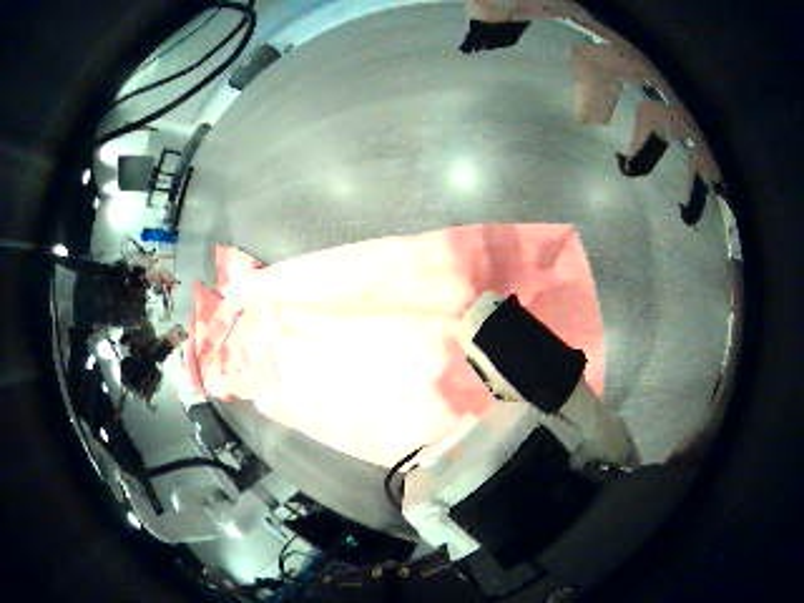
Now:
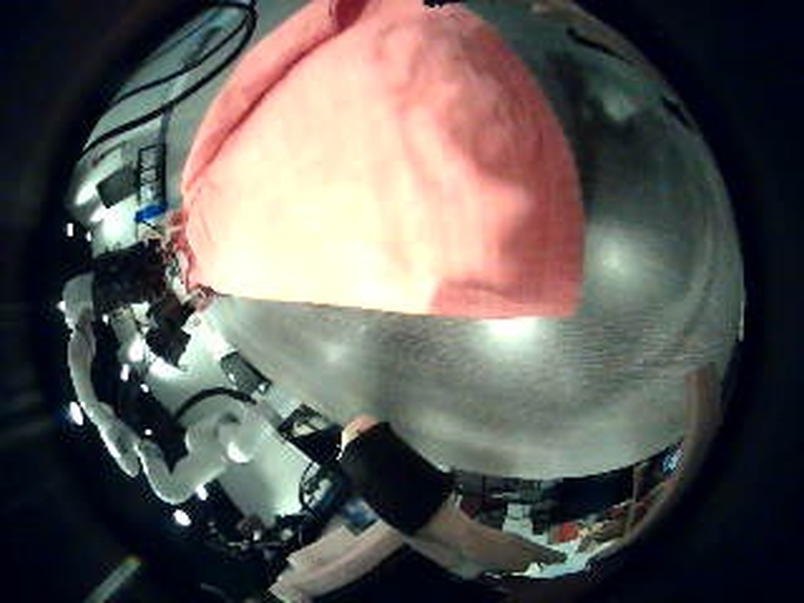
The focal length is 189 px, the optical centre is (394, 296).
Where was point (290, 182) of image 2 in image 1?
[426, 396]
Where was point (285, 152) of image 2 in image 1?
[427, 371]
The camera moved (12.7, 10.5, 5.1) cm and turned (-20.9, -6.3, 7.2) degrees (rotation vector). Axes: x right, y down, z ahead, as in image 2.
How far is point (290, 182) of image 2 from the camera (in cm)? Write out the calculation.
Match in image 1: (426, 396)
Lens distortion: too large to triangulate
Depth ≈ 11.3 cm
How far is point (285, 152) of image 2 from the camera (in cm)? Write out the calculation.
Match in image 1: (427, 371)
Lens distortion: too large to triangulate
Depth ≈ 10.3 cm
